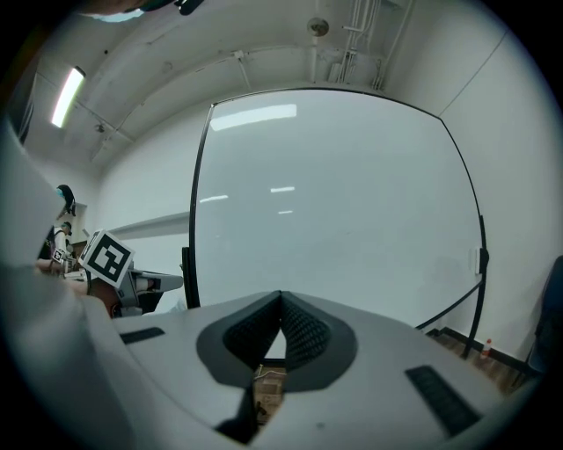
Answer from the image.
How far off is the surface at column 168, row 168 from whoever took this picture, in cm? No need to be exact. 107 cm
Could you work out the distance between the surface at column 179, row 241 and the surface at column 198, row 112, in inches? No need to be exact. 59 in
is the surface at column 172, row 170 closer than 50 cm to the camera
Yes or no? no
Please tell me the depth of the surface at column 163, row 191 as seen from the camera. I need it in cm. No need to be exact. 104 cm
